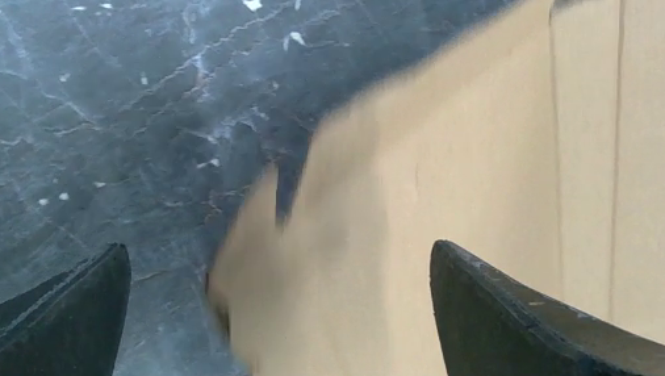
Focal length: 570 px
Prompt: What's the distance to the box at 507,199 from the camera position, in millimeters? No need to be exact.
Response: 232 millimetres

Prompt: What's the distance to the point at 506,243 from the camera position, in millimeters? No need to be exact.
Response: 244 millimetres

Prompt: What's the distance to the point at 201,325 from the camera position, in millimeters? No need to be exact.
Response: 223 millimetres

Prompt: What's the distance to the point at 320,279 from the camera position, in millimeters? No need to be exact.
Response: 174 millimetres

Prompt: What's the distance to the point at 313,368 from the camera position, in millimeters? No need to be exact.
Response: 183 millimetres

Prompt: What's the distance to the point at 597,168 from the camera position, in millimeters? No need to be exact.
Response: 259 millimetres

